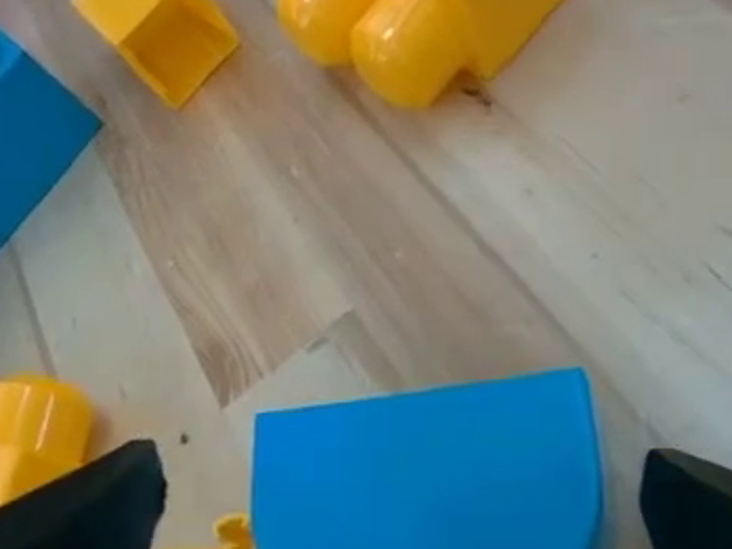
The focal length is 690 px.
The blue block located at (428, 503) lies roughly 0.7 cm from the fingertips.
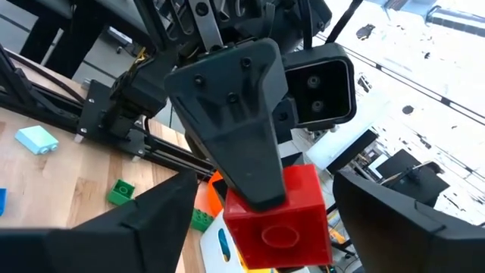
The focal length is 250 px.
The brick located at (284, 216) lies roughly 3.1 cm from the fingertips.
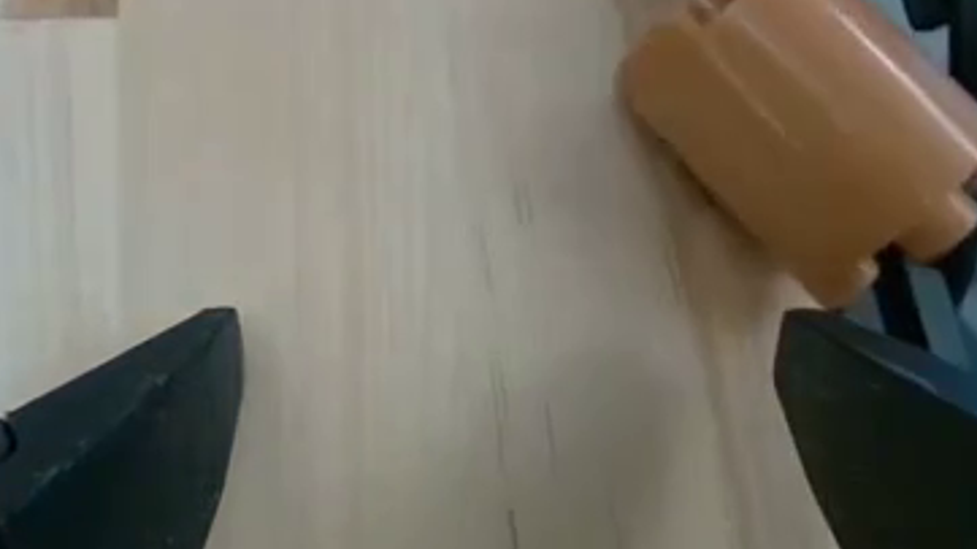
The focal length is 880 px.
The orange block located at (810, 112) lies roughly 4.8 cm from the fingertips.
